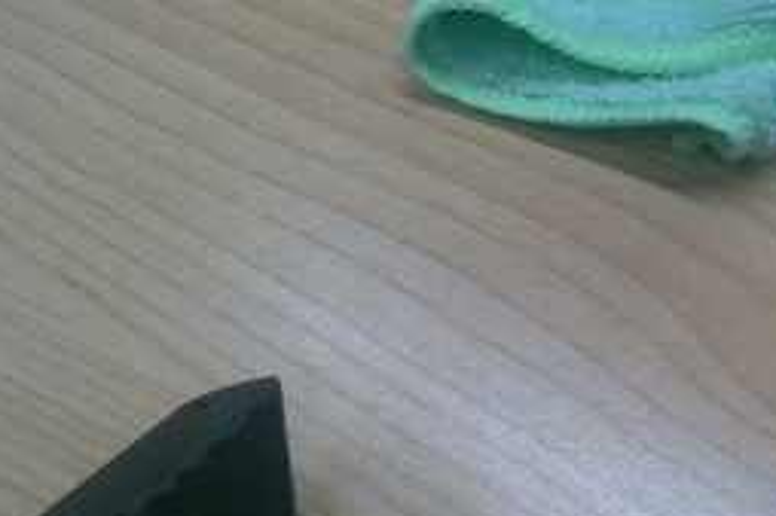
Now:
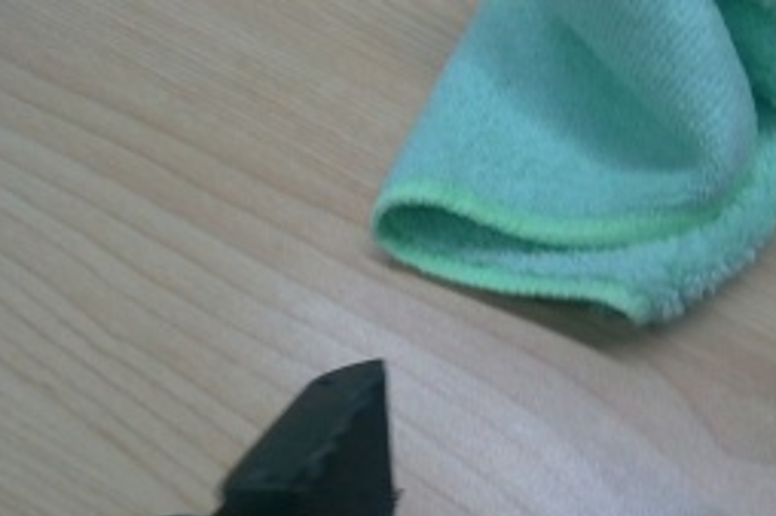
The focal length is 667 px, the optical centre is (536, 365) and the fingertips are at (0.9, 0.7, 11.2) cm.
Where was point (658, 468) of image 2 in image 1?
[761, 320]
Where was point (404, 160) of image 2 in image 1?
out of view
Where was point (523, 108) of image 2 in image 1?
out of view
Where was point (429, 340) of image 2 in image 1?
[475, 180]
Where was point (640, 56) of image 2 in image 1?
out of view
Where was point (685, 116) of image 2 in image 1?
out of view
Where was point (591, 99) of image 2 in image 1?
out of view
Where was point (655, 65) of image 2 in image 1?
out of view
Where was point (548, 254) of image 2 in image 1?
[618, 84]
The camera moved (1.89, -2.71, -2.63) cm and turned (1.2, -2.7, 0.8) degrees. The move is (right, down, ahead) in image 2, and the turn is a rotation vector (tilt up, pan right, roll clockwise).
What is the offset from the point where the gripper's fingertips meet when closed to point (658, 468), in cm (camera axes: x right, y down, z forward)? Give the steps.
In image 1: (761, 320)
Lens distortion: small
Corrected for the turn = (761, 320) rotated by (-1.2, 2.7, -0.8) degrees = (796, 330)
Parallax in x = 796 - 658 = 138 px
Pixels from centre = 796 - 536 = 260 px
Depth = (focal length * move right - pixels from centre * move ahead) / parallax = (667 * 1.89 - 260 * (-2.63)) / 138 = (1260.63 - (-683.8)) / 138 = 1944.43 / 138 = 14.1 cm
Right of the camera = (x - centre x) * depth / focal length = (658 - 536) * 14.1 / 667 = 2.6 cm
Down from the camera = (y - centre y) * depth / focal length = (468 - 365) * 14.1 / 667 = 2.2 cm
Offset = (right, down, depth) - fingertips = (2.6, 2.2, 14.1) - (0.9, 0.7, 11.2) = (1.7, 1.5, 2.9) cm
Between the fingers? no
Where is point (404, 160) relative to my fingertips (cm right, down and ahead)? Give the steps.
In image 1: out of view, so can't triangulate
Depth ≈ 16.7 cm
Right of the camera = (x - centre x) * depth / focal length = (404 - 536) * 16.7 / 667 = -3.3 cm
Down from the camera = (y - centre y) * depth / focal length = (160 - 365) * 16.7 / 667 = -5.1 cm
Offset = (right, down, depth) - fingertips = (-3.3, -5.1, 16.7) - (0.9, 0.7, 11.2) = (-4.2, -5.8, 5.5) cm
Between the fingers? no
